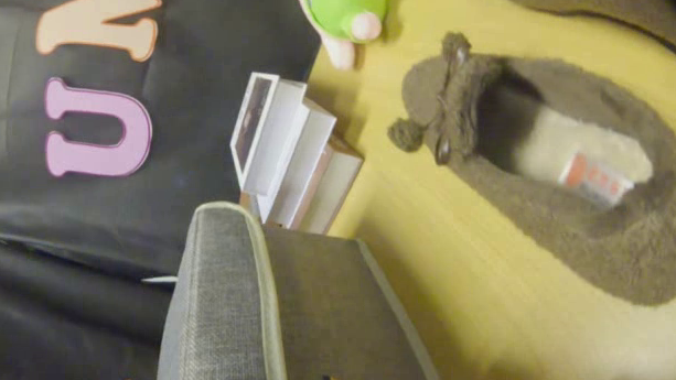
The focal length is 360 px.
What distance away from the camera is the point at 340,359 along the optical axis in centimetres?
19.4

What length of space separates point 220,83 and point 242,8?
0.749 feet

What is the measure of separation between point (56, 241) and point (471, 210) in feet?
3.897

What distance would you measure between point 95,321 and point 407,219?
2.724 ft

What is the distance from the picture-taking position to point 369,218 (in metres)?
0.386

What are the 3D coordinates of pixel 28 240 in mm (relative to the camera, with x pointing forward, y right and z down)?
(836, -976, 151)

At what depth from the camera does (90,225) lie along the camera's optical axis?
0.913 m

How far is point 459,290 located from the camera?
0.254 m

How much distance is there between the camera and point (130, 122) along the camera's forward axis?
811mm

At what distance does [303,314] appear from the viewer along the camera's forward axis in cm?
22.0

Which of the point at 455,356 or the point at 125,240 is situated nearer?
the point at 455,356

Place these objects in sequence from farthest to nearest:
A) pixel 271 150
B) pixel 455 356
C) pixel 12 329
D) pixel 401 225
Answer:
1. pixel 12 329
2. pixel 271 150
3. pixel 401 225
4. pixel 455 356

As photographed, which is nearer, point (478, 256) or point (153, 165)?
point (478, 256)

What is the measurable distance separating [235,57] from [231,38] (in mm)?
59

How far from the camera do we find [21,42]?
1.962 feet

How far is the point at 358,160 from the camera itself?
423 millimetres

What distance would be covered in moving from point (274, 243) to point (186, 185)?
74.8cm

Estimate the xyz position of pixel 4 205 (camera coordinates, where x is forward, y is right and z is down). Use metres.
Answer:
(0.792, -1.035, 0.006)

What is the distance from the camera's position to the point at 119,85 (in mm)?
754

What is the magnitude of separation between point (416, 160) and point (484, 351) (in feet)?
0.655

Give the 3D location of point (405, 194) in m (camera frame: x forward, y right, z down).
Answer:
(0.343, 0.065, 0.003)

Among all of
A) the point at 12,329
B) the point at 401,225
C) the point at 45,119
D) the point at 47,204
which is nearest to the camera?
the point at 401,225

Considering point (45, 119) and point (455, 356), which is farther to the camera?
point (45, 119)
